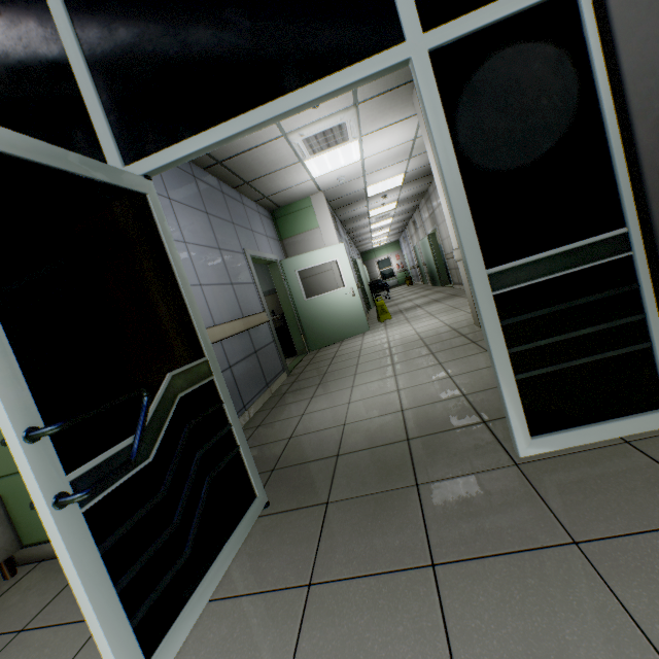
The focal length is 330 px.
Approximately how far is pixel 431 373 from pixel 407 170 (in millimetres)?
6160

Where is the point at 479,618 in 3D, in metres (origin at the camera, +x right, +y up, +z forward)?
(0.46, -0.89, 1.02)

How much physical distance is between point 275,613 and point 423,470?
980 mm

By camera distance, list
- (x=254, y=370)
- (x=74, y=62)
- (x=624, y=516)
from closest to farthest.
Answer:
(x=624, y=516) < (x=74, y=62) < (x=254, y=370)

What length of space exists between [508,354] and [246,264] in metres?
4.35

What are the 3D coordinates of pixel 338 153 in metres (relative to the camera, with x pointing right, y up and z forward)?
(0.15, 2.98, 5.59)

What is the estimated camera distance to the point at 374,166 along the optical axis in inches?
267

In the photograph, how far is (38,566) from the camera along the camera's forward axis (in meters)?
2.12

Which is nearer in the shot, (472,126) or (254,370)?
(472,126)

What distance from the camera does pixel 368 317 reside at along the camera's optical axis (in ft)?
34.2

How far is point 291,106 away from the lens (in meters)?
1.58

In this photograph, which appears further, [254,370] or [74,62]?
[254,370]

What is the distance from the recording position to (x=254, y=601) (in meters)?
1.34

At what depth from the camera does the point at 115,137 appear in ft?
5.75

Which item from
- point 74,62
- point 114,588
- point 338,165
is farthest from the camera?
point 338,165

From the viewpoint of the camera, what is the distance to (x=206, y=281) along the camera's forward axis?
382 centimetres

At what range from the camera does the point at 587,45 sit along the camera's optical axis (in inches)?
55.1

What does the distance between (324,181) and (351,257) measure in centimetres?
518

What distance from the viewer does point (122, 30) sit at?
1.67m

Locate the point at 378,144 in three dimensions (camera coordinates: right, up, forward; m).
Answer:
(0.85, 3.22, 5.75)

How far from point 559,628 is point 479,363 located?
2.46 metres

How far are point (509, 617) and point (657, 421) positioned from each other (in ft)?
4.09

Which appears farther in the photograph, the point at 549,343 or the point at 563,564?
the point at 549,343
